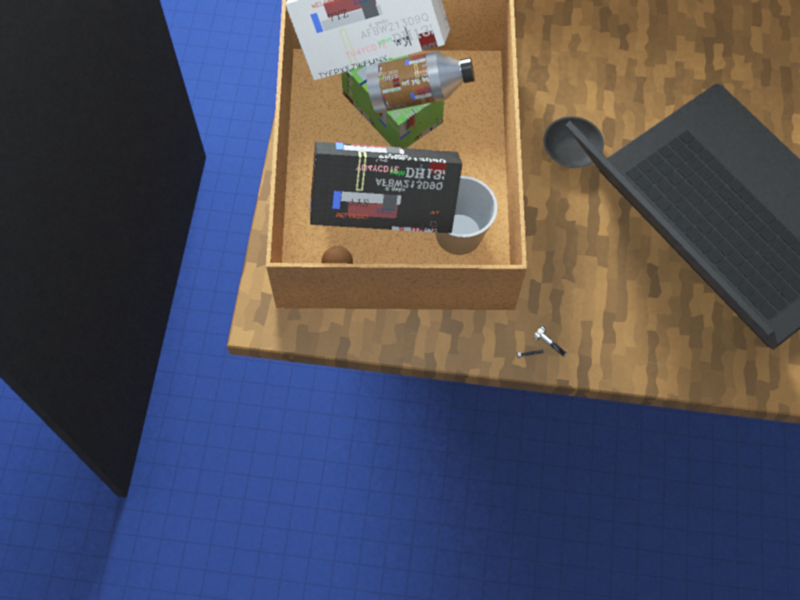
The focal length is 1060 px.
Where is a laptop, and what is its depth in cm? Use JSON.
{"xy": [720, 204], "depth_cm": 137.7}
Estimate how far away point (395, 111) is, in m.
1.360
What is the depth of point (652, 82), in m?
1.470
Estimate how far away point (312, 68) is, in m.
1.343
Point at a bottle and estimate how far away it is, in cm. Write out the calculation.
Pixel: (416, 80)
Edge pixels: (368, 90), (473, 69)
Apparent size = √((473 − 368)² + (90 − 69)²) = 107 px
True size ≈ 13.2 cm
Distance = focal length × true size / apparent size = 1060 × 13.2 / 107 = 130.8 cm
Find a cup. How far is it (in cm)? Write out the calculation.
Pixel: (469, 217)
Edge pixels: (452, 253), (484, 184)
Apparent size = √((484 − 452)² + (253 − 184)²) = 76 px
True size ≈ 9.5 cm
Distance = focal length × true size / apparent size = 1060 × 9.5 / 76 = 132.5 cm
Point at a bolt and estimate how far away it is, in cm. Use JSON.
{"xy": [549, 341], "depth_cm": 129.6}
